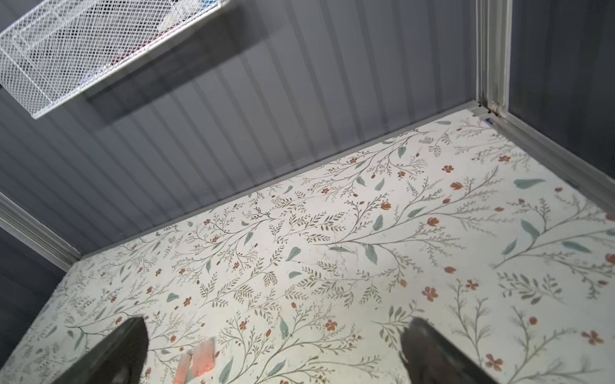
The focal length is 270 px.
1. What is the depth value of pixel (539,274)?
32.3 centimetres
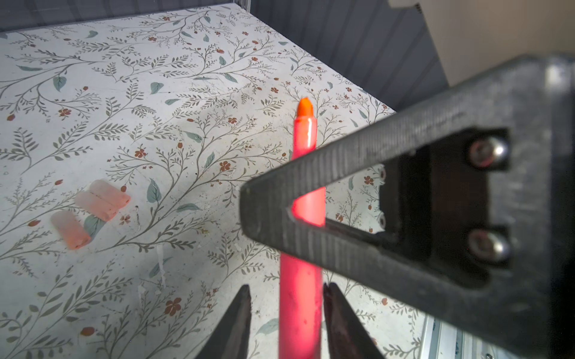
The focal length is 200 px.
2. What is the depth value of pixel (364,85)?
56.0 centimetres
